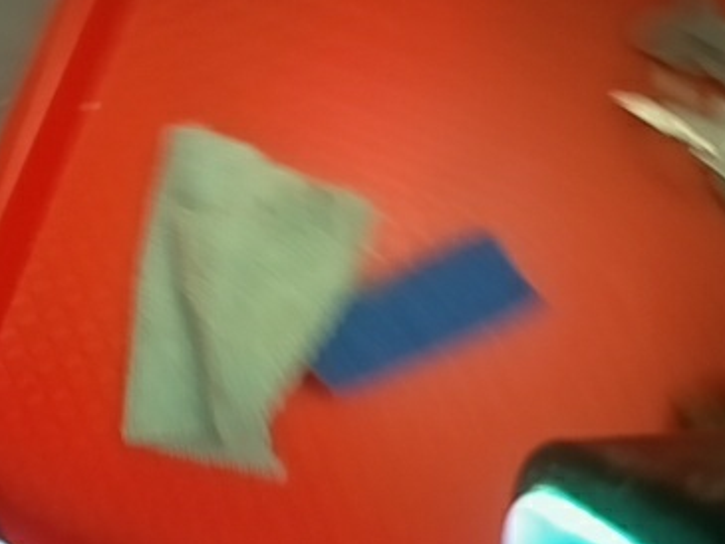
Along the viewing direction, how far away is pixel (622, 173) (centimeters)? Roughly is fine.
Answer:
Around 24 cm.
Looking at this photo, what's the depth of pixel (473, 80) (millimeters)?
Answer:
Around 234 mm.
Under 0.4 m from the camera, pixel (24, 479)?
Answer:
Yes.
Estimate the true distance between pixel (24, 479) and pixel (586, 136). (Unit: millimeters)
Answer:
Around 221 mm.
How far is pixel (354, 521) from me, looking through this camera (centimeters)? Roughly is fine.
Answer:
Around 21 cm.
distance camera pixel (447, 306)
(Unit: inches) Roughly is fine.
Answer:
Around 9 in.
